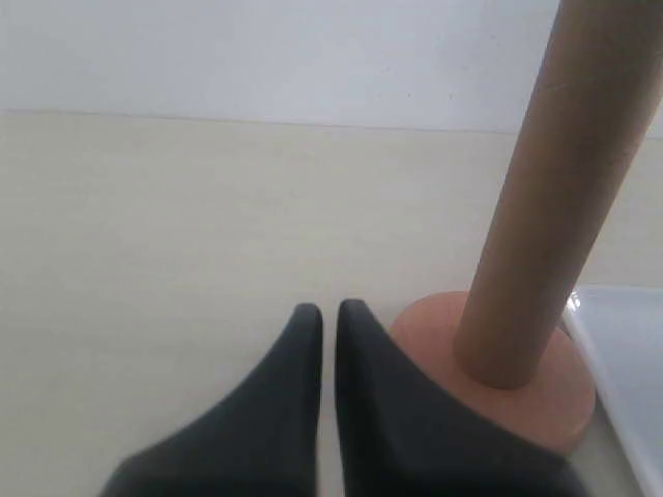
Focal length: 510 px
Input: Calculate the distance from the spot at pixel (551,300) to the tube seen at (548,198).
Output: ~61 mm
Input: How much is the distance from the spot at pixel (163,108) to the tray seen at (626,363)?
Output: ~553 mm
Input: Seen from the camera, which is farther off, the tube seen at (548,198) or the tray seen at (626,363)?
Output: the tray
